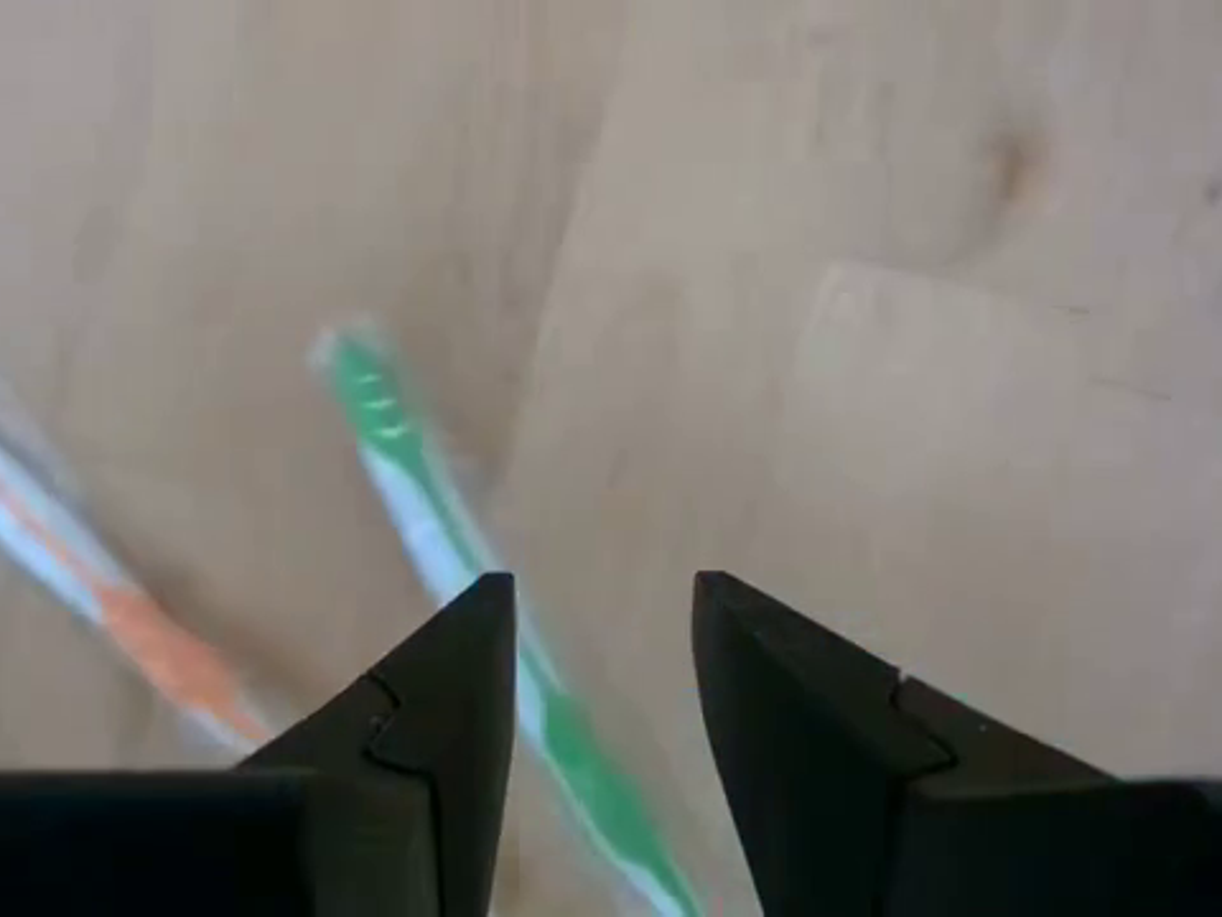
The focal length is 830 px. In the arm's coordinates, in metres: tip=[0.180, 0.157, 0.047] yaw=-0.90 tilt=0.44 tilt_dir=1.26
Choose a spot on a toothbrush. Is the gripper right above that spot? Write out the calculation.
Toothbrush: at (42, 533)
Spot straight below the gripper: (646, 559)
Offset right in the picture ≈ -0.137 m
Offset up in the picture ≈ 0.003 m
Picture right, in the arm's axes = (cos(yaw), sin(yaw)) = (cos(-0.90), sin(-0.90)) = (0.622, -0.783)
Picture up, in the arm's axes = (-sin(yaw), cos(yaw)) = (0.783, 0.622)
Move = offset right * picture right + offset up * picture up = -0.137 * (0.622, -0.783) + 0.003 * (0.783, 0.622) = (-0.083, 0.109) m
Target = tip + move = (0.180, 0.157) + (-0.083, 0.109) = (0.097, 0.266) m
Length of the move = sqrt((-0.083)^2 + 0.109^2) = 0.137 m
Lined up (within 0.02 m)? 0.137 >= 0.02, so no
